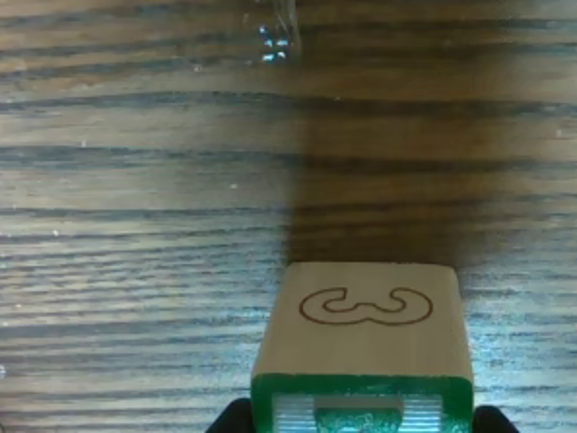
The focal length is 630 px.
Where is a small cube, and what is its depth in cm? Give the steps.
Pixel: (360, 385)
Edges: (253, 396), (470, 403)
Size in the image = √((470 − 253)² + (403 − 396)²) = 217 px
True size ≈ 2.9 cm
Depth = focal length × true size / size in the image = 630 × 2.9 / 217 = 8.4 cm
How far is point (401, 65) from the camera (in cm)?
9.6
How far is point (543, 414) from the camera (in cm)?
12.2
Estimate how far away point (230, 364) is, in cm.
11.9
